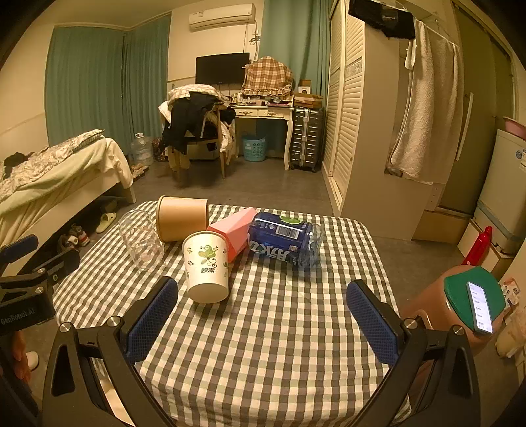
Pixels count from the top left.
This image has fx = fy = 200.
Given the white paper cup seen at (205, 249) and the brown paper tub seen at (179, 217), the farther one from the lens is the brown paper tub.
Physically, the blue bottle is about 4.3 in in length.
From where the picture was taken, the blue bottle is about 11.4 in away.
